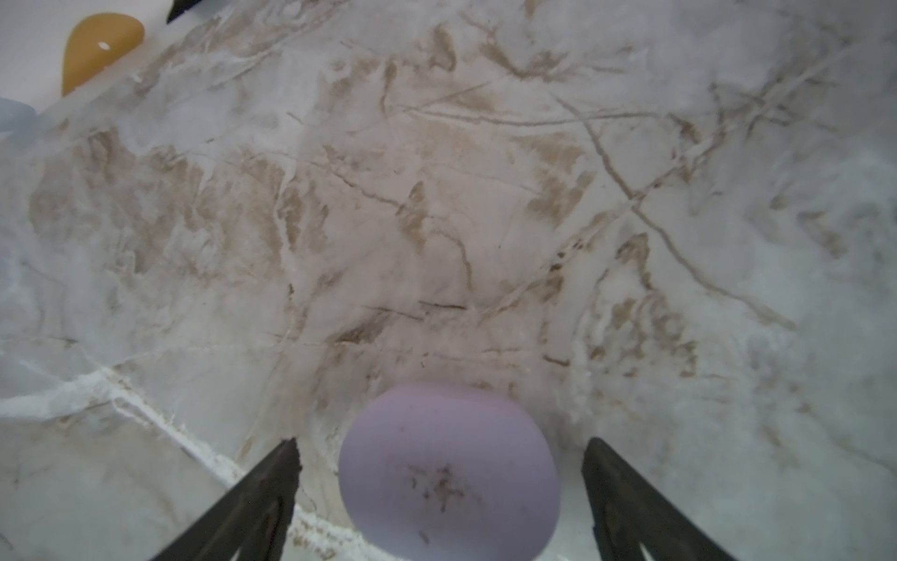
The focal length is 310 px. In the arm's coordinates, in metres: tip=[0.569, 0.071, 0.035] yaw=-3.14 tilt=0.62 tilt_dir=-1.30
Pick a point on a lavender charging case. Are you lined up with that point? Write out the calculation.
Lavender charging case: at (449, 471)
Going straight down, the gripper lands at: (438, 456)
Gap right in the picture ≈ 0.006 m
Gap up in the picture ≈ 0.002 m
Picture right, in the arm's axes = (cos(yaw), sin(yaw)) = (cos(-3.14), sin(-3.14)) = (-1.000, -0.002)
Picture up, in the arm's axes = (-sin(yaw), cos(yaw)) = (0.002, -1.000)
Move = gap right * picture right + gap up * picture up = 0.006 * (-1.000, -0.002) + 0.002 * (0.002, -1.000) = (-0.006, -0.002) m
New position = tip + move = (0.569, 0.071) + (-0.006, -0.002) = (0.563, 0.069) m
Length of the move = sqrt((-0.006)^2 + (-0.002)^2) = 0.006 m
Lined up (within 0.02 m)? 0.006 < 0.02, so yes
